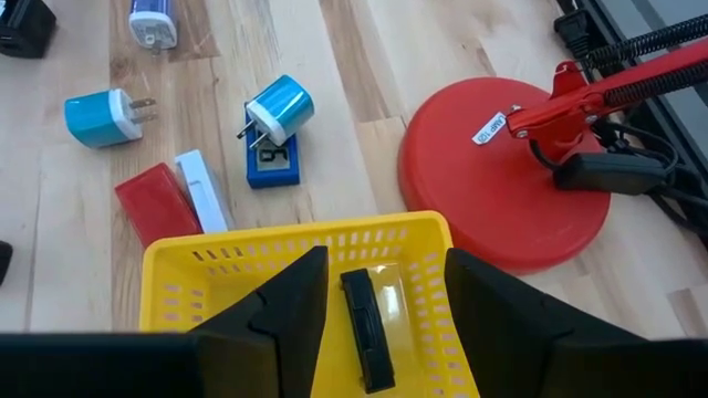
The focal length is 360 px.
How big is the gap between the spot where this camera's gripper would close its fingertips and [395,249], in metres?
0.113

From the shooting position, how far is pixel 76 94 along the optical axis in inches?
10.54

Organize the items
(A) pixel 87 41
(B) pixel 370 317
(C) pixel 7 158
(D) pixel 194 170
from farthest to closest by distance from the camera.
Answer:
(A) pixel 87 41 → (C) pixel 7 158 → (D) pixel 194 170 → (B) pixel 370 317

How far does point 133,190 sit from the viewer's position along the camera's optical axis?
0.744 feet

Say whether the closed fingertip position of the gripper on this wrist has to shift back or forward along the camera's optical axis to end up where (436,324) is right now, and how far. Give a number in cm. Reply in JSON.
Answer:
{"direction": "forward", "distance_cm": 9.0}

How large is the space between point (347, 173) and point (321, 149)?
0.027m

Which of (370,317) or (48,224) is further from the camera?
(48,224)

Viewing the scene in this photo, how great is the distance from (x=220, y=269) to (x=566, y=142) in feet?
0.737

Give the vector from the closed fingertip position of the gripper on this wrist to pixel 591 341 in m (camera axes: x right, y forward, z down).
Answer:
(0.027, -0.053, 0.004)

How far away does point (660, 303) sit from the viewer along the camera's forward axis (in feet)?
0.799

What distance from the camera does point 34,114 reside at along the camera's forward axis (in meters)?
0.259

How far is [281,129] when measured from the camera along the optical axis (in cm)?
22.9

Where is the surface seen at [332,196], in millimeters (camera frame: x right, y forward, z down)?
(-16, 253, -4)

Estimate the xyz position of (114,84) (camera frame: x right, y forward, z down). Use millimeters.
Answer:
(-185, 274, -90)

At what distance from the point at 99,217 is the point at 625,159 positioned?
13.28 inches

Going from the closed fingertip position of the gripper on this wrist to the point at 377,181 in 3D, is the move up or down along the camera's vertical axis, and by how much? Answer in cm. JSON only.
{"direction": "up", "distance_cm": 3.3}

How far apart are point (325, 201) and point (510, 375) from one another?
19.1cm

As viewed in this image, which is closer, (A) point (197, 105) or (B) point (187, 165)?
(B) point (187, 165)

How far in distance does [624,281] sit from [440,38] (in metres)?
0.239

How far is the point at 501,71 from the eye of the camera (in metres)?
0.309

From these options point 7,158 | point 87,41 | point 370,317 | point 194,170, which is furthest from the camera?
point 87,41

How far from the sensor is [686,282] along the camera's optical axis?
0.250 meters

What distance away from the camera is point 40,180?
0.241m

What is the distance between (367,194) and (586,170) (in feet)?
0.453

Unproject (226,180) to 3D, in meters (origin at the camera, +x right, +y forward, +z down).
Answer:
(-0.090, 0.251, -0.014)

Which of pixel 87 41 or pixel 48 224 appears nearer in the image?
pixel 48 224

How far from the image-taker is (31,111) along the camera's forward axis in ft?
0.852
